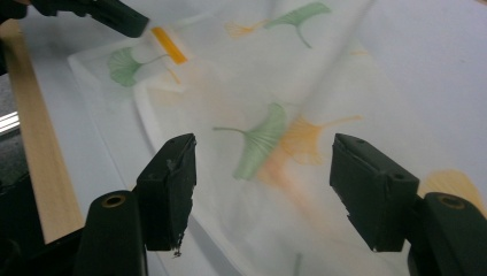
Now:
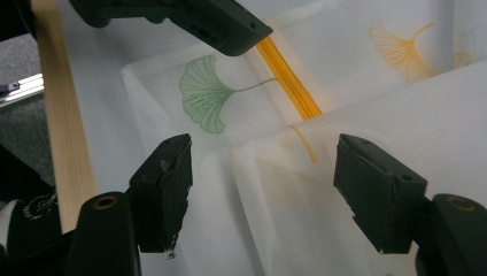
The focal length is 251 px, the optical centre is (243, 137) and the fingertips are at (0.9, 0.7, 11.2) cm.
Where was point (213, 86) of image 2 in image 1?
[129, 63]
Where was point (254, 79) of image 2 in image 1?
[155, 56]
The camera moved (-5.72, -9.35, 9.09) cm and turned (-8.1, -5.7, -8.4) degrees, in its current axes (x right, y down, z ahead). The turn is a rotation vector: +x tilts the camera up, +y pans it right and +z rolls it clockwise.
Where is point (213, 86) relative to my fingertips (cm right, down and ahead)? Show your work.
Same point in image 1: (129, 63)
Lens distortion: small
With the camera's turn undone = (129, 63) rotated by (8.1, 5.7, 8.4) degrees = (167, 12)
Disparity in y = 12 - 86 = -74 px
Pixels from centre = 12 - 137 = -125 px
Depth = (focal length · move down - pixels from centre · move ahead) / disparity = (251 · (-9.35) - (-125) · 9.09) / (-74) = (-2346.85 - (-1136.25)) / (-74) = -1210.6 / (-74) = 16.4 cm
Right of the camera = (x - centre x) · depth / focal length = (213 - 243) · 16.4 / 251 = -2.0 cm
Down from the camera = (y - centre y) · depth / focal length = (86 - 137) · 16.4 / 251 = -3.3 cm
Offset = (right, down, depth) - fingertips = (-2.0, -3.3, 16.4) - (0.9, 0.7, 11.2) = (-2.9, -4.0, 5.2) cm
Between the fingers? no
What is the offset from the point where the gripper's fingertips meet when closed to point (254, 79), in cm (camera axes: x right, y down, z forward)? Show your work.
Same point in image 1: (155, 56)
Lens distortion: small
With the camera's turn undone = (155, 56) rotated by (8.1, 5.7, 8.4) degrees = (193, 7)
Disparity in y = 7 - 79 = -72 px
Pixels from centre = 7 - 137 = -130 px
Depth = (focal length · move down - pixels from centre · move ahead) / disparity = (251 · (-9.35) - (-130) · 9.09) / (-72) = (-2346.85 - (-1181.7)) / (-72) = -1165.15 / (-72) = 16.2 cm
Right of the camera = (x - centre x) · depth / focal length = (254 - 243) · 16.2 / 251 = 0.7 cm
Down from the camera = (y - centre y) · depth / focal length = (79 - 137) · 16.2 / 251 = -3.7 cm
Offset = (right, down, depth) - fingertips = (0.7, -3.7, 16.2) - (0.9, 0.7, 11.2) = (-0.2, -4.4, 5.0) cm
Between the fingers? no
